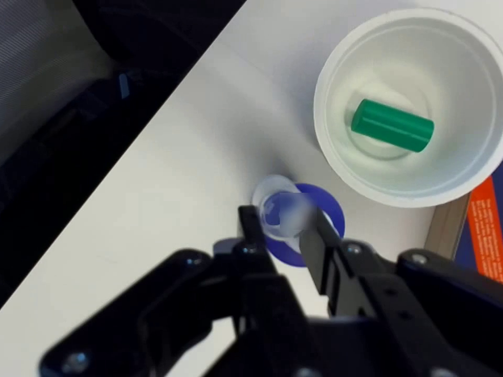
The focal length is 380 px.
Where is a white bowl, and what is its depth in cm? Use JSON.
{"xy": [472, 78], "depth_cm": 32.4}
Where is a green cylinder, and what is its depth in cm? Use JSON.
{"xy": [392, 126], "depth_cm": 33.3}
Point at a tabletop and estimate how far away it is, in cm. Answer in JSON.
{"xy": [164, 183], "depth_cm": 37.7}
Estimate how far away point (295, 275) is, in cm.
37.5
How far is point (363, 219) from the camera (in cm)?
36.9
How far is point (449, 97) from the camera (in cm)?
34.5
